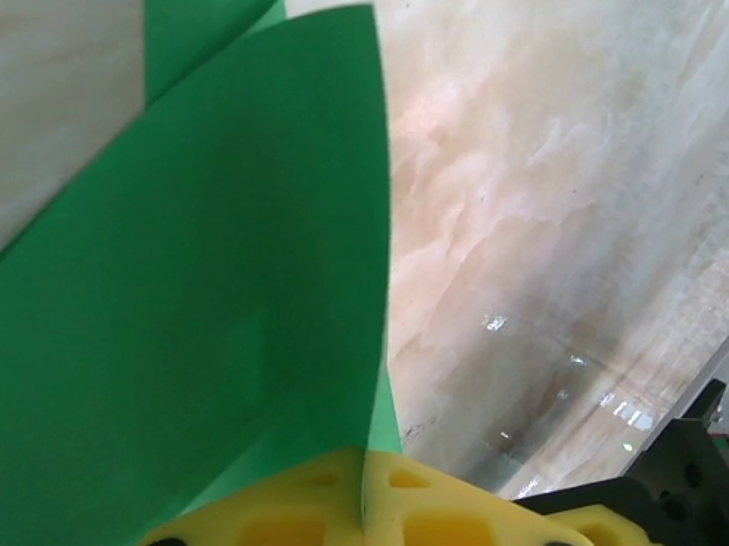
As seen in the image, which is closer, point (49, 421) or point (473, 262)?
point (49, 421)

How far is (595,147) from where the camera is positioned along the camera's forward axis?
0.143 meters

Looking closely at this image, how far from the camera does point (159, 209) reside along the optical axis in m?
0.069

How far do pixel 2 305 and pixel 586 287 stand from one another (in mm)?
160

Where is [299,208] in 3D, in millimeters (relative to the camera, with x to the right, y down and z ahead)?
(-9, -9, 77)

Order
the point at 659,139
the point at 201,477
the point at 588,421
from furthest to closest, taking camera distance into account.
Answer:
the point at 588,421, the point at 659,139, the point at 201,477

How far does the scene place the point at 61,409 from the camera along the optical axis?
0.233 ft

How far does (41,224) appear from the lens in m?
0.060

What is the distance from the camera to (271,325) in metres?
0.088

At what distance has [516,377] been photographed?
0.170 metres

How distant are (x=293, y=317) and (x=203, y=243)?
19mm

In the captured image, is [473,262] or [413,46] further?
[473,262]

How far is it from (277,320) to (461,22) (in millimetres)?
55

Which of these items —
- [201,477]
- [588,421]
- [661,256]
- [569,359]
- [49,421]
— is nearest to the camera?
[49,421]

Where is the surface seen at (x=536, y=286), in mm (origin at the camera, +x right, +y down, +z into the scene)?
(46, 3, 154)

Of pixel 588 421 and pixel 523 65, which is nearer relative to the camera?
pixel 523 65

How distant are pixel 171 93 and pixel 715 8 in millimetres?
160

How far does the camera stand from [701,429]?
0.153 m

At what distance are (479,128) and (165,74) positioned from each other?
6.1 centimetres

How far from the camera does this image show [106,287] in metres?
0.068

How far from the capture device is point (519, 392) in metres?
0.178

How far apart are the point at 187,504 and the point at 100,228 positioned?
5.2 cm

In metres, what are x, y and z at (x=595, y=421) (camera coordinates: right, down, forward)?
(0.103, 0.066, 0.259)
